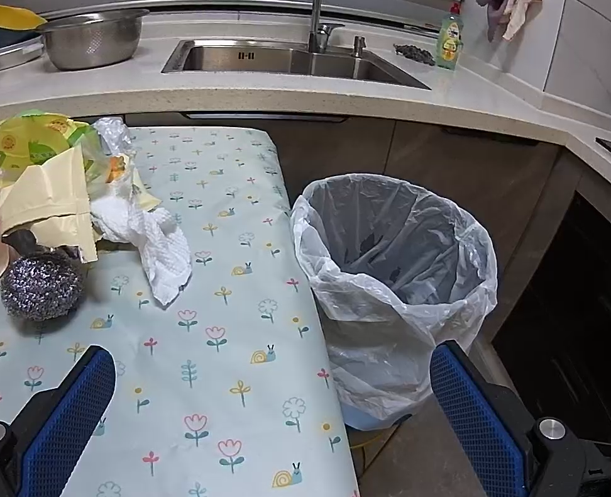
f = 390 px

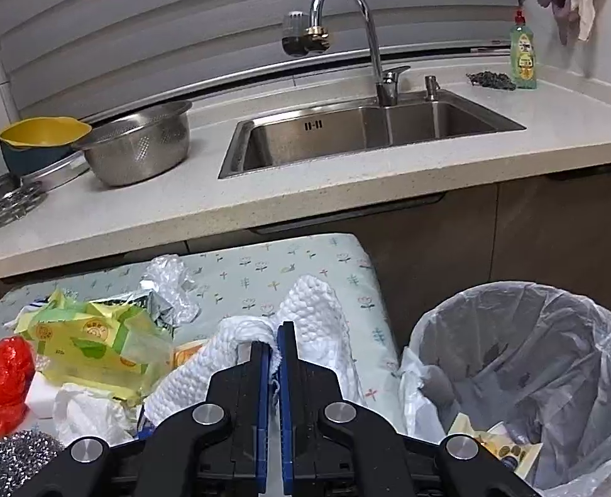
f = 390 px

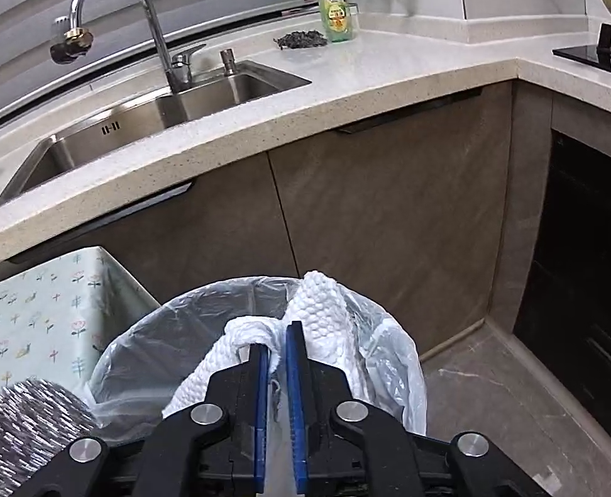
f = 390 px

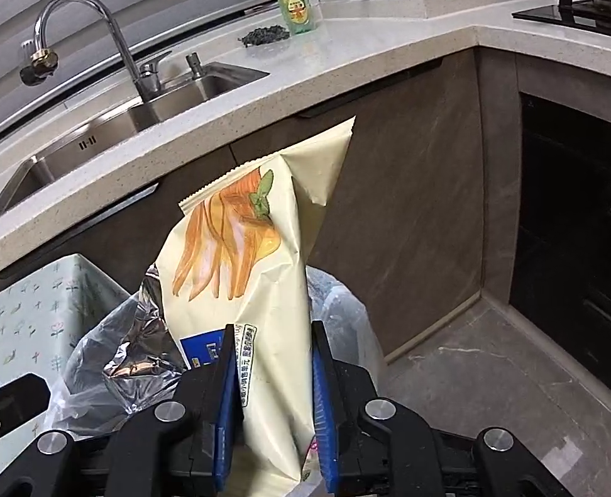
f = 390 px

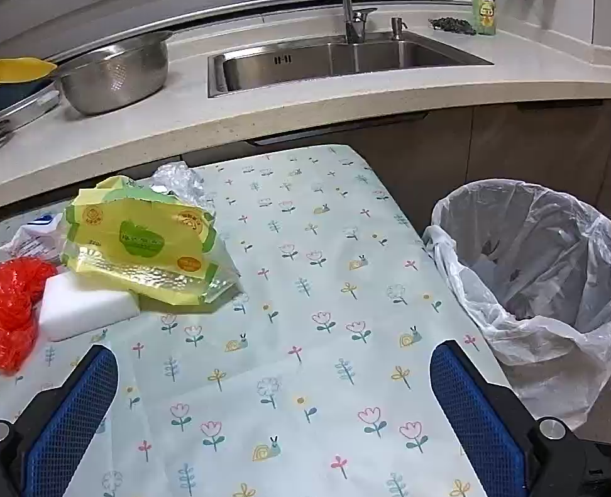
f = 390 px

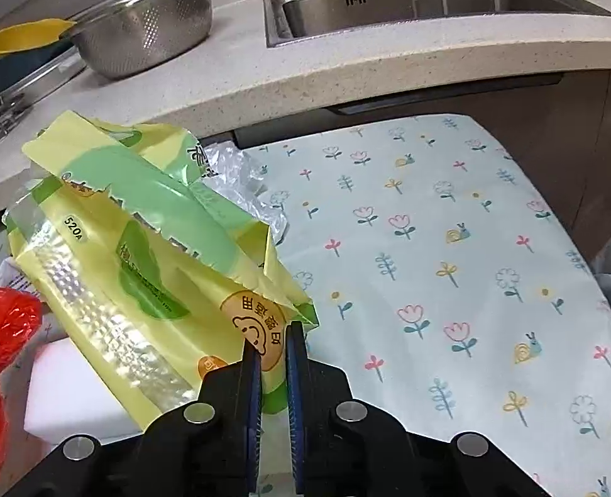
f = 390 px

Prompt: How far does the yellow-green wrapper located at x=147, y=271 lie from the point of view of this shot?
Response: 14 centimetres

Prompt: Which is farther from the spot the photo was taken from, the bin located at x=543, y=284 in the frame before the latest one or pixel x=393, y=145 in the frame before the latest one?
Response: pixel x=393, y=145 in the frame before the latest one

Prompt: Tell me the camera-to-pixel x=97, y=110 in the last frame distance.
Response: 44 centimetres

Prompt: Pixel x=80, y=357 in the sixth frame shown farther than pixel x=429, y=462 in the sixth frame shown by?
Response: 15 centimetres

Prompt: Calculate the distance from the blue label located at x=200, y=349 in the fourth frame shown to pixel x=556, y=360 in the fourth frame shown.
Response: 104 centimetres

